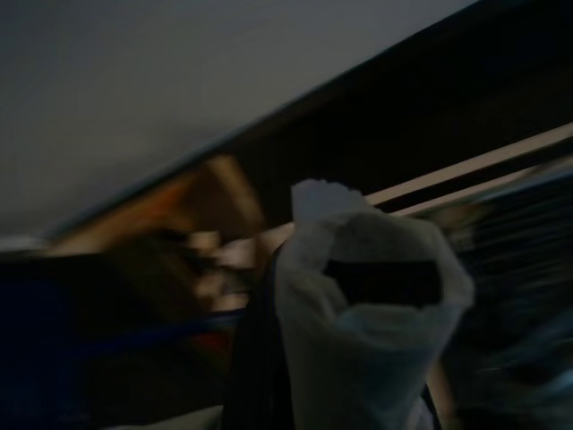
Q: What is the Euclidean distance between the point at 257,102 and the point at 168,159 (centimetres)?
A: 12.2 cm
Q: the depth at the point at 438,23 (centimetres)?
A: 26.4 cm
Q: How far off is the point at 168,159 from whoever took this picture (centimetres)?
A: 37.4 cm
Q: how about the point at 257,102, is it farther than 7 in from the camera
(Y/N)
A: Y
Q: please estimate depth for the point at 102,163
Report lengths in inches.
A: 13.3 in
